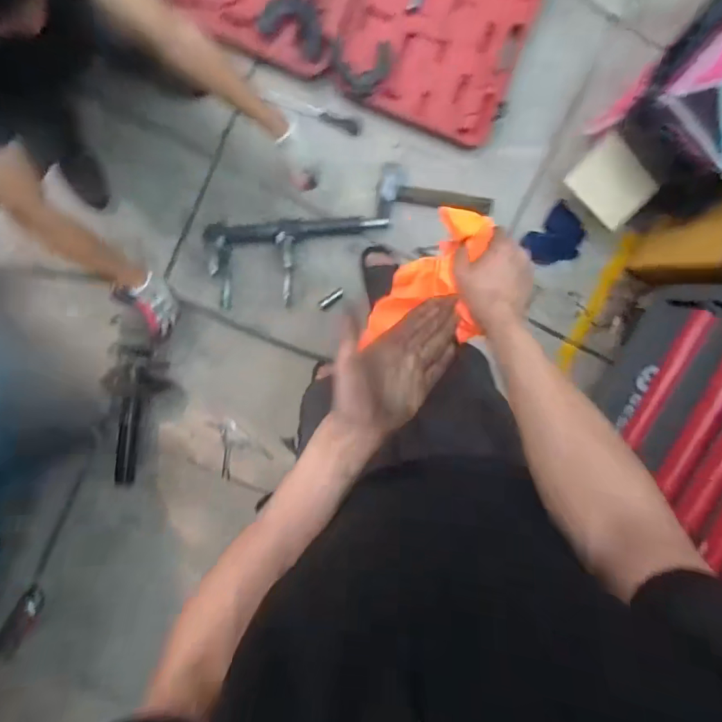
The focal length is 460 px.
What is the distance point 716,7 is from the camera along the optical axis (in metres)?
1.154

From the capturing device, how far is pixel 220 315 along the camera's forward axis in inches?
51.77

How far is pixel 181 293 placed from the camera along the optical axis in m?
1.267

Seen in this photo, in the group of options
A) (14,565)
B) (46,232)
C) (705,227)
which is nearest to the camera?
(46,232)

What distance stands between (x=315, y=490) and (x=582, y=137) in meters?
1.284

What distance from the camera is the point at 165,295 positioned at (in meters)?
1.141

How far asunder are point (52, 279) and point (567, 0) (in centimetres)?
170.7

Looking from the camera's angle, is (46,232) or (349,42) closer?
(46,232)

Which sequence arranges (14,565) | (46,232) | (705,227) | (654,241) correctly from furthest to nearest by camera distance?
(14,565) → (654,241) → (705,227) → (46,232)

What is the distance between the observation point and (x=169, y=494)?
4.630ft

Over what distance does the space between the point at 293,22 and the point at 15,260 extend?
3.053 feet

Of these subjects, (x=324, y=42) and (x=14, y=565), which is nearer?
(x=324, y=42)

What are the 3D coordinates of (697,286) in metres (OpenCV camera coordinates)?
(0.834, -0.184, 1.147)

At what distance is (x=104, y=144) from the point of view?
1.225m

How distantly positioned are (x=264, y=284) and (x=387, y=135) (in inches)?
21.71

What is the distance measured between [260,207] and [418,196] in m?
0.461

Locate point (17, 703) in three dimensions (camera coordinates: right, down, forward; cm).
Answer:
(-110.8, 110.1, 148.9)

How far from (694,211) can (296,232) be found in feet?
3.393

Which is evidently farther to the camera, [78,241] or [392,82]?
[392,82]

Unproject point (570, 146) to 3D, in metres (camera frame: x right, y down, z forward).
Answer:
(0.576, -0.591, 1.273)

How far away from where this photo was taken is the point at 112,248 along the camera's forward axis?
1.049 meters

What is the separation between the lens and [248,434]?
139.9 centimetres

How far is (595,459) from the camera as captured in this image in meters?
0.370
